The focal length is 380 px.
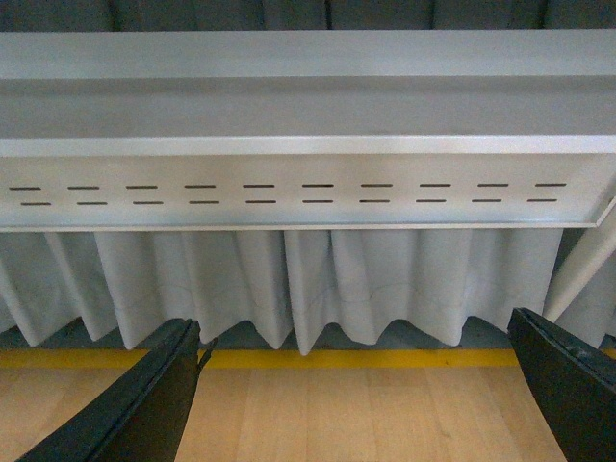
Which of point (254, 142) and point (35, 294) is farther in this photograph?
point (35, 294)

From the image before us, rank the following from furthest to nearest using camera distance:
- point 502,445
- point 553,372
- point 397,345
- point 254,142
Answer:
point 397,345 → point 502,445 → point 254,142 → point 553,372

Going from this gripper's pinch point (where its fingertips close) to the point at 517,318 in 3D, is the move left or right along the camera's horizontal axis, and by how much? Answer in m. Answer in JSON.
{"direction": "right", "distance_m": 0.046}

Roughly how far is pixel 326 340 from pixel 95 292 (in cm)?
49.6

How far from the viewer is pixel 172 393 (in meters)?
0.08

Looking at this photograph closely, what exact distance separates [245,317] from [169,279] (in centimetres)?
17.6

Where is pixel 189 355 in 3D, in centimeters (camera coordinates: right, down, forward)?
(-2.9, 2.9, 9.1)

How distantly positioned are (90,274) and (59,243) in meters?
0.10

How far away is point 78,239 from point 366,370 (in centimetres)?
62.6

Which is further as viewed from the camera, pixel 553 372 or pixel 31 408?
pixel 31 408

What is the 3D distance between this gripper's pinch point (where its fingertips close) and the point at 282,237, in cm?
60.2

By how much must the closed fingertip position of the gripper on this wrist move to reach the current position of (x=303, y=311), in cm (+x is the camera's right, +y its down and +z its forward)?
(-1.7, 12.1, 62.6)

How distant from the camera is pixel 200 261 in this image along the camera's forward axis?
2.352ft

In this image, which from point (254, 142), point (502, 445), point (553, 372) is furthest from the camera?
point (502, 445)

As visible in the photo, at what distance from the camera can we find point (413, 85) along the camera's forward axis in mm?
530

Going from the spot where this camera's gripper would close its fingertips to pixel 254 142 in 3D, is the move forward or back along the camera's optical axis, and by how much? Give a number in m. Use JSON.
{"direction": "forward", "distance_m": 0.316}

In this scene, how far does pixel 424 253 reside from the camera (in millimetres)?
711

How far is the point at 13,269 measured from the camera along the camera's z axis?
0.72 meters

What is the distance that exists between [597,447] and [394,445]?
678 mm

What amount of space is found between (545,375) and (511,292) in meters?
0.72

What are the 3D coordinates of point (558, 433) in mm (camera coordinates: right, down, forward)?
(55, 43, 83)

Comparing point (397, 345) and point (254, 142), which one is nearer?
point (254, 142)

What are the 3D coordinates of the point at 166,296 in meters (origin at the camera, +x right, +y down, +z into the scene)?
(-0.293, 0.127, 0.790)

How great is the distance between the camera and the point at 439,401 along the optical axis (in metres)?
0.73

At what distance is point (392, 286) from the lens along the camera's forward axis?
2.496ft

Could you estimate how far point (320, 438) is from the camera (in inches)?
26.70

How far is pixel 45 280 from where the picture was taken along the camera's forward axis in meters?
0.78
